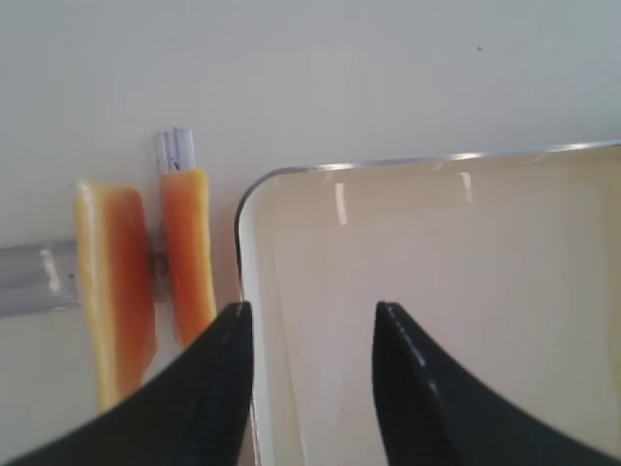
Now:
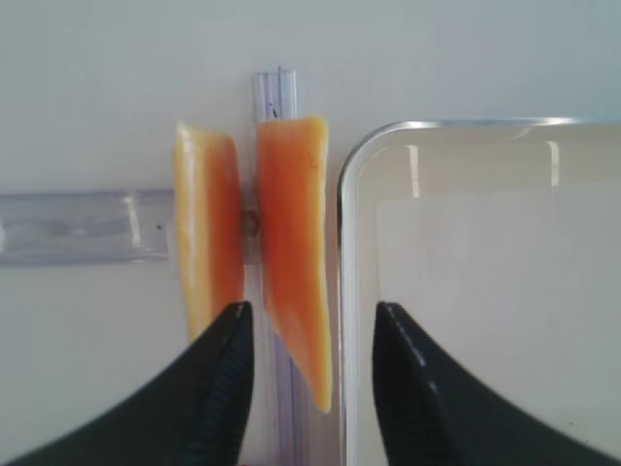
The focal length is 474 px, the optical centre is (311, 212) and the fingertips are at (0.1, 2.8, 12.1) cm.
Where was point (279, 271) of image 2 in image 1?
[180, 304]
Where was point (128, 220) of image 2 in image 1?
[45, 271]
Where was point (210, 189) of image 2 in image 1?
[111, 235]
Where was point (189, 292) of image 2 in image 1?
[95, 334]
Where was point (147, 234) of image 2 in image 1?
[66, 282]
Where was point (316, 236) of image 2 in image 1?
[204, 268]
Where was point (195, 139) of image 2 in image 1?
[95, 191]
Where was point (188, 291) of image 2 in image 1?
[94, 333]
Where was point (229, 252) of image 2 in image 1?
[135, 293]
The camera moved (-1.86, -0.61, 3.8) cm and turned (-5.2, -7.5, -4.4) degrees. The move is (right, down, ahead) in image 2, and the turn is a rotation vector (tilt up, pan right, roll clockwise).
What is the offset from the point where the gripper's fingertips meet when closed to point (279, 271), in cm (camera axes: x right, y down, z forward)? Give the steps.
Match in image 1: (180, 304)
Lens distortion: small
With the camera's turn undone = (180, 304) rotated by (5.2, 7.5, 4.4) degrees = (241, 251)
Shift in x = 241 − 279 = -38 px
Pixels from centre = 241 − 311 = -70 px
Depth = (focal length × move right − pixels from centre × move ahead) / shift = (474 × (-1.86) − (-70) × 3.8) / (-38) = (-881.64 − (-266)) / (-38) = -615.64 / (-38) = 16.2 cm
Right of the camera = (x − centre x) × depth / focal length = (279 − 311) × 16.2 / 474 = -1.1 cm
Down from the camera = (y − centre y) × depth / focal length = (271 − 212) × 16.2 / 474 = 2.0 cm
From the fingertips = (right, down, depth) − fingertips = (-1.1, 2.0, 16.2) − (0.1, 2.8, 12.1) = (-1.2, -0.8, 4.1) cm
If I closed now, would that point be between the fingertips? no
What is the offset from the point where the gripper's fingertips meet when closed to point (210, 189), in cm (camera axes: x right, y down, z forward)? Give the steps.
Match in image 1: (111, 235)
Lens distortion: small
With the camera's turn undone = (111, 235) rotated by (5.2, 7.5, 4.4) degrees = (181, 179)
Shift in x = 181 − 210 = -29 px
Pixels from centre = 181 − 311 = -130 px
Depth = (focal length × move right − pixels from centre × move ahead) / shift = (474 × (-1.86) − (-130) × 3.8) / (-29) = (-881.64 − (-494)) / (-29) = -387.64 / (-29) = 13.4 cm
Right of the camera = (x − centre x) × depth / focal length = (210 − 311) × 13.4 / 474 = -2.9 cm
Down from the camera = (y − centre y) × depth / focal length = (189 − 212) × 13.4 / 474 = -0.7 cm
From the fingertips = (right, down, depth) − fingertips = (-2.9, -0.7, 13.4) − (0.1, 2.8, 12.1) = (-3.0, -3.5, 1.3) cm
If I closed now, would that point be between the fingertips? no
